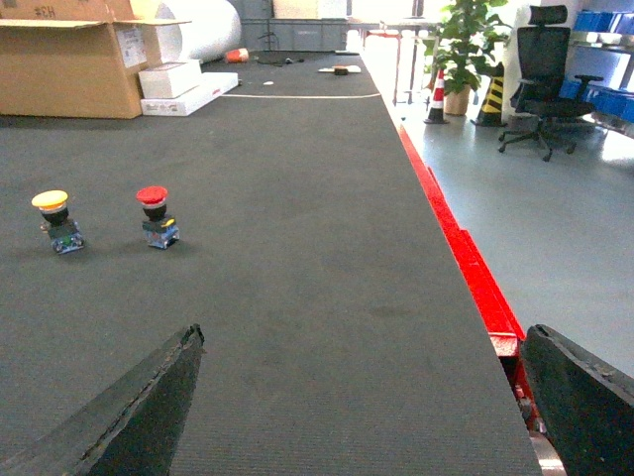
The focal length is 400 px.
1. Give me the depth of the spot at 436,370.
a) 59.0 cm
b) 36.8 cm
b
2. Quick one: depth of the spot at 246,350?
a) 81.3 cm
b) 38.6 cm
b
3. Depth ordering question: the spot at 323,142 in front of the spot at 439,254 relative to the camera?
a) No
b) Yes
a
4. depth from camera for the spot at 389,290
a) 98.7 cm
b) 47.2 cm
b
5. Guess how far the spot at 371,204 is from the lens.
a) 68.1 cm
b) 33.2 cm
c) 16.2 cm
a
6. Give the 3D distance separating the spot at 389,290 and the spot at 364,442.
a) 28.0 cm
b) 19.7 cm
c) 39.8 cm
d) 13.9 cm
b
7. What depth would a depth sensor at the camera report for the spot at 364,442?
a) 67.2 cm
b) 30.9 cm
b
